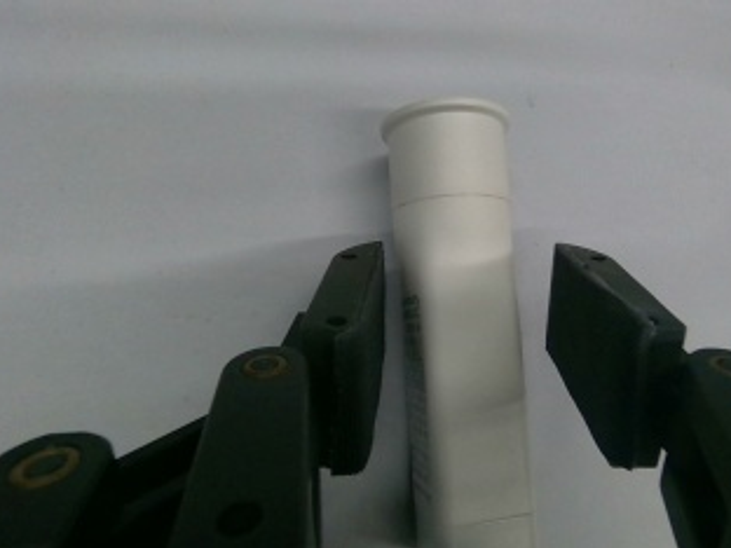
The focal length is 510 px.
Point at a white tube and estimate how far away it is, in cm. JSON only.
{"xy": [460, 352], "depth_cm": 9.8}
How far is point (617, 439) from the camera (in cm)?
8.2
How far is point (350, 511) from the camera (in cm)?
10.4
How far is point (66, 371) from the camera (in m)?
0.09
